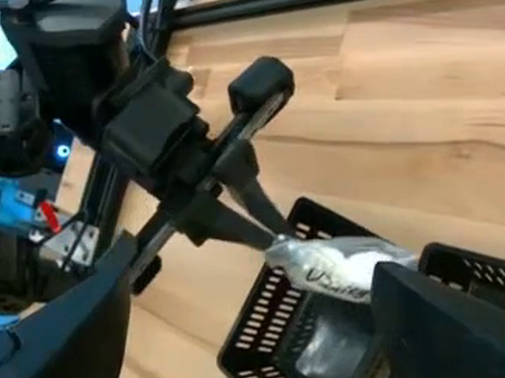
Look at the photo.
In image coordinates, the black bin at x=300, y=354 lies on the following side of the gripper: right.
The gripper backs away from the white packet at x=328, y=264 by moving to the left.
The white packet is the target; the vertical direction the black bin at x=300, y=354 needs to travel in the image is up.
